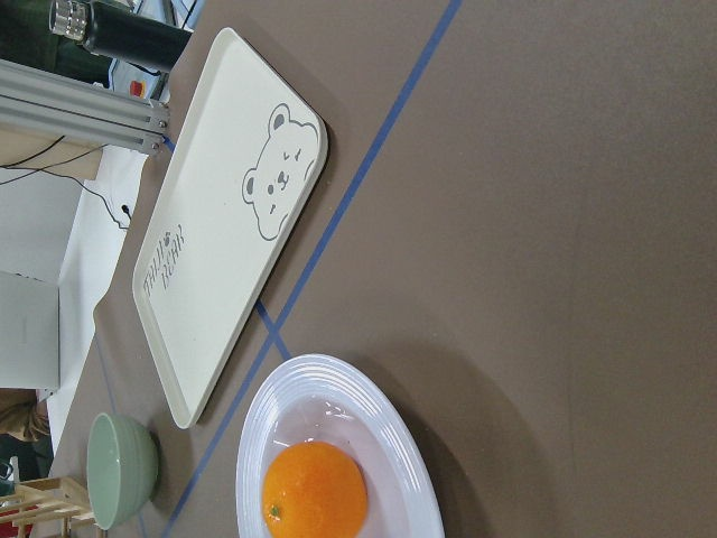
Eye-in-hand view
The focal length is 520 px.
- depth reading for the spot at column 108, row 340: 813 mm.
- camera depth of the spot at column 123, row 465: 592 mm.
- distance camera to the spot at column 36, row 368: 1437 mm.
- the spot at column 103, row 165 camera range: 1297 mm.
